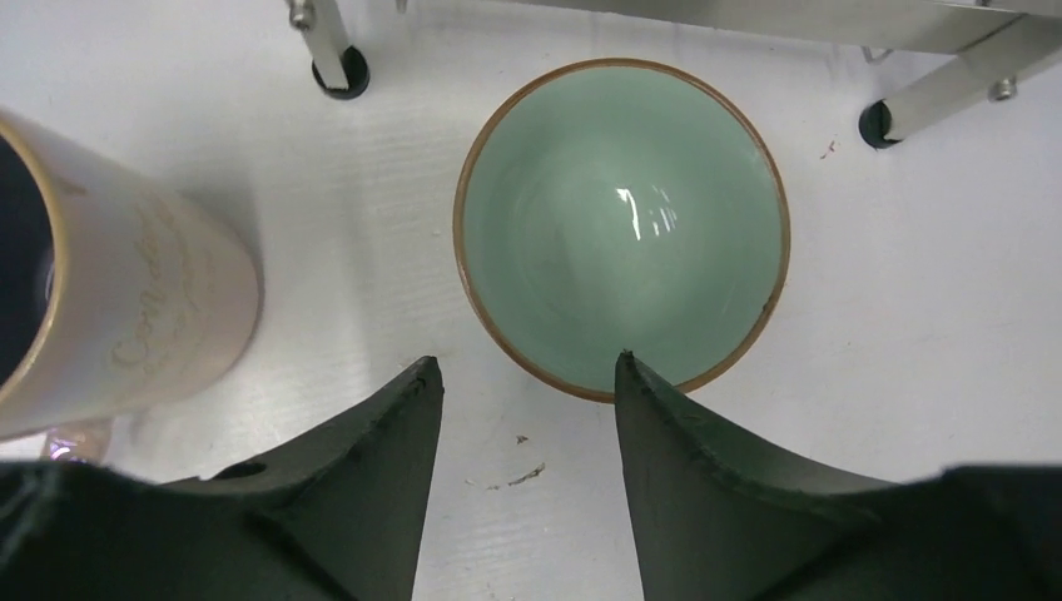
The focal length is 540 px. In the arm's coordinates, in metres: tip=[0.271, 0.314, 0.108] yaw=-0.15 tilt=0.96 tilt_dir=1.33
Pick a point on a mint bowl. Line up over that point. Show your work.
Mint bowl: at (623, 218)
Going straight down, the gripper lands at: (516, 366)
Gap right in the image ≈ 0.048 m
Gap up in the image ≈ 0.060 m
Image right, in the arm's axes = (cos(yaw), sin(yaw)) = (cos(-0.15), sin(-0.15)) = (0.989, -0.149)
Image up, in the arm's axes = (-sin(yaw), cos(yaw)) = (0.149, 0.989)
Move = gap right · image right + gap up · image up = 0.048 · (0.989, -0.149) + 0.060 · (0.149, 0.989) = (0.056, 0.052) m
Goal = tip + move = (0.271, 0.314) + (0.056, 0.052) = (0.327, 0.366) m
Length of the move = √(0.056² + 0.052²) = 0.076 m
Lined up before the move (within 0.02 m)? 0.076 ≥ 0.02, so no
